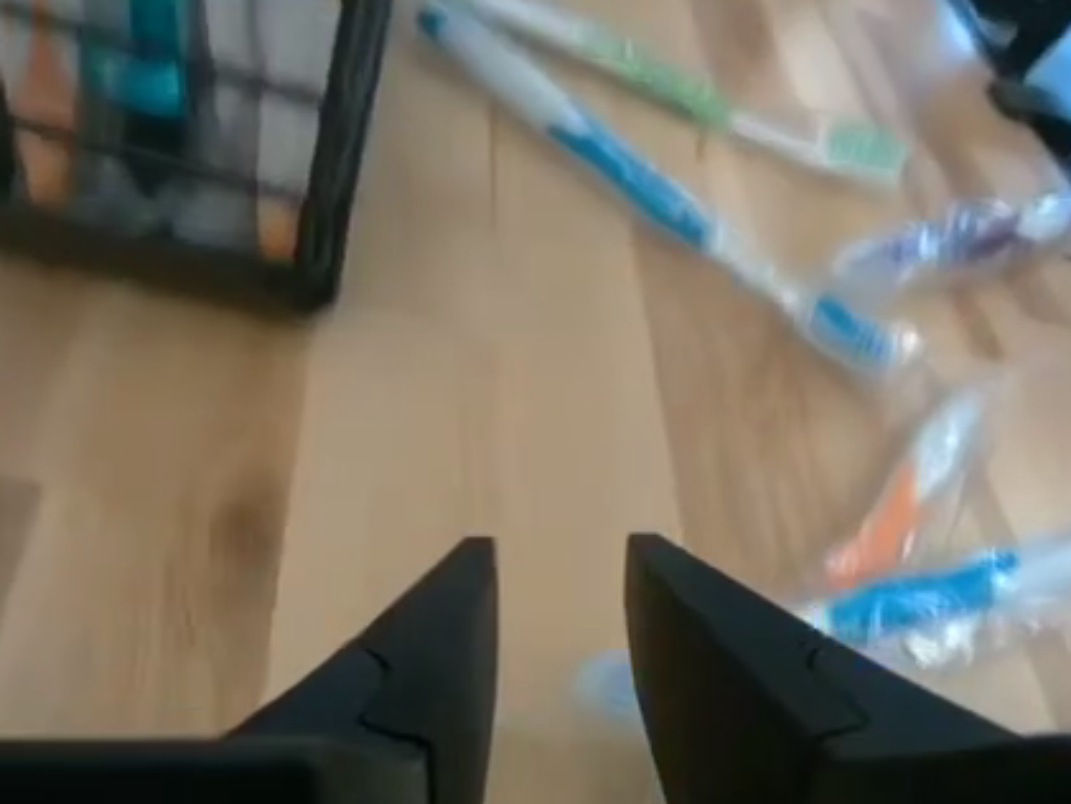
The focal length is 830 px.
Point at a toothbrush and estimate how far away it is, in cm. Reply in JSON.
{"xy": [871, 347], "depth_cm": 22.5}
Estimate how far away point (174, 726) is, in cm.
13.3
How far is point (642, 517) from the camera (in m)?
0.186
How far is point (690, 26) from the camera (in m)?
0.340
